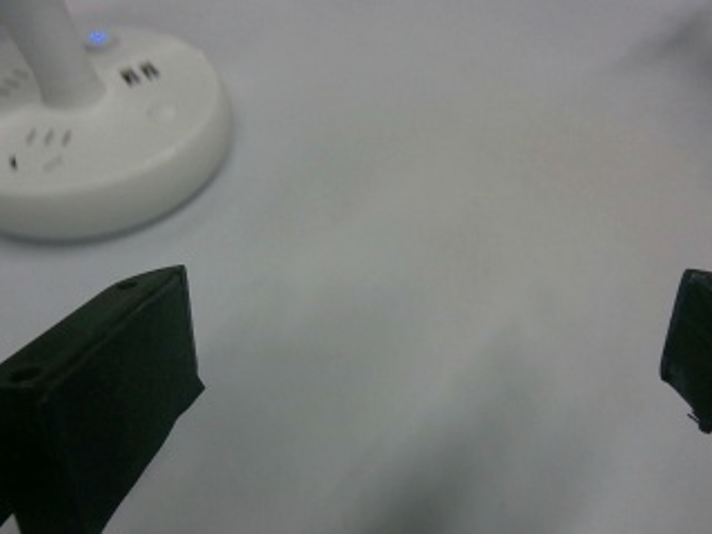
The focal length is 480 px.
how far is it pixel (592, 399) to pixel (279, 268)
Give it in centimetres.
Roughly 12.3cm.

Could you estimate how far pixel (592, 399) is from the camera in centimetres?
Roughly 16.2cm.

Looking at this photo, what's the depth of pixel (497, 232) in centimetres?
Roughly 20.6cm.

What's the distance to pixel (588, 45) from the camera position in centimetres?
Roughly 30.7cm.

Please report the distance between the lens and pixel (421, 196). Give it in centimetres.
Roughly 21.7cm.

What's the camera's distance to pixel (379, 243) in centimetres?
Roughly 20.0cm.

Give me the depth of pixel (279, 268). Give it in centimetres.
Roughly 19.0cm.

